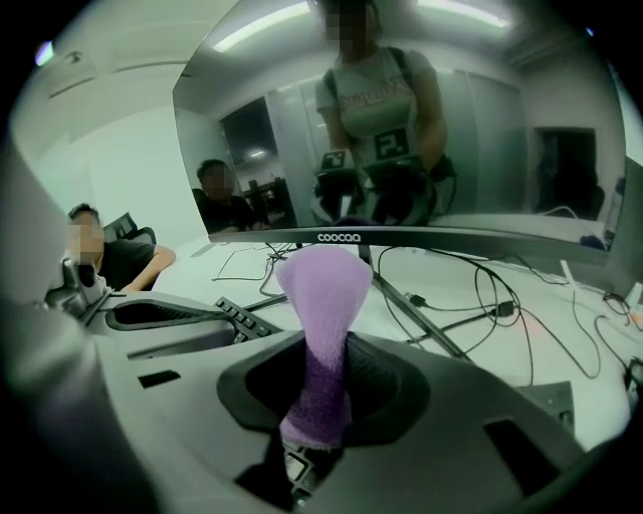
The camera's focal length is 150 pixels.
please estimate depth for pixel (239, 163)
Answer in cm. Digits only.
15.6
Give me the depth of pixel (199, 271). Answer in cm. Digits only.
43.0
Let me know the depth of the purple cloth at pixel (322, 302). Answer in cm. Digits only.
9.9
